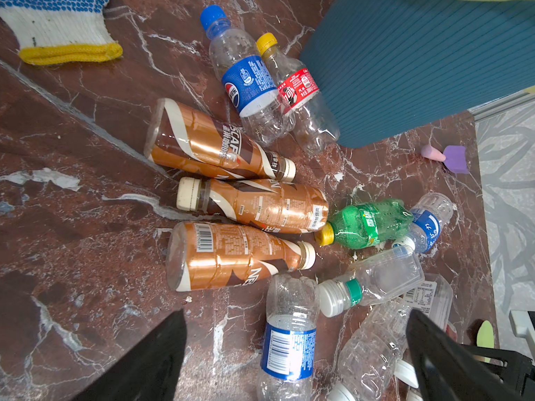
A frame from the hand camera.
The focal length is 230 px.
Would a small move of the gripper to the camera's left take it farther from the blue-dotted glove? no
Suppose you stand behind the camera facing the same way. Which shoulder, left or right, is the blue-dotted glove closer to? left
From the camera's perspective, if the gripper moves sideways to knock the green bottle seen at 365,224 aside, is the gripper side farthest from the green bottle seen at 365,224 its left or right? left
